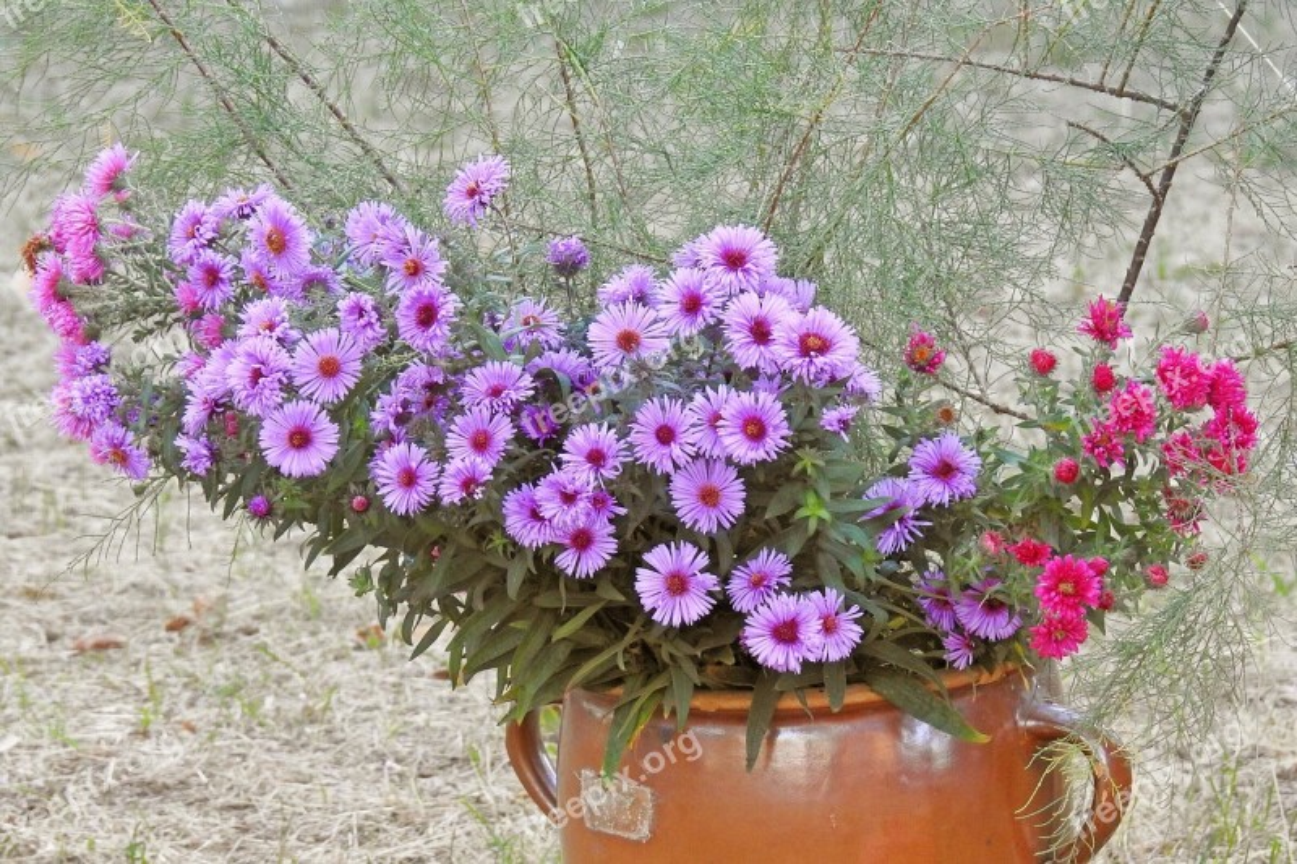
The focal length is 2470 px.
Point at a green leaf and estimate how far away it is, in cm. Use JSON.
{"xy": [923, 705], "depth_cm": 118.6}
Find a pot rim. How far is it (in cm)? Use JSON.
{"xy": [822, 699], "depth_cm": 119.0}
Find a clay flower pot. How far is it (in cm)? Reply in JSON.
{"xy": [822, 782], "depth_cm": 119.4}
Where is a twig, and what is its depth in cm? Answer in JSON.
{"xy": [1030, 75], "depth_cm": 127.7}
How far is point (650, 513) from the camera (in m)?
1.173
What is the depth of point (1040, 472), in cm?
117.4
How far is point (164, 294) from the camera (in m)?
1.266
